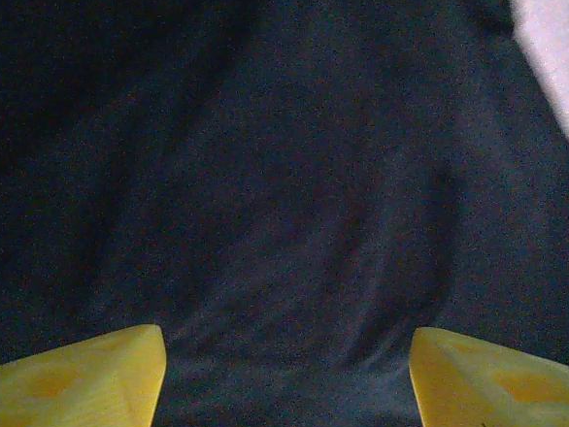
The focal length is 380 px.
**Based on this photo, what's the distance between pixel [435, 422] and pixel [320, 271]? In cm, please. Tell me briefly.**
The direct distance between pixel [435, 422] and pixel [320, 271] works out to 10.8 cm.

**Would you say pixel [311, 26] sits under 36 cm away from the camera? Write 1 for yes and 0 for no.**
1

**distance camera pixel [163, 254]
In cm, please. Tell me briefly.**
Pixel [163, 254] is at a depth of 14.1 cm.

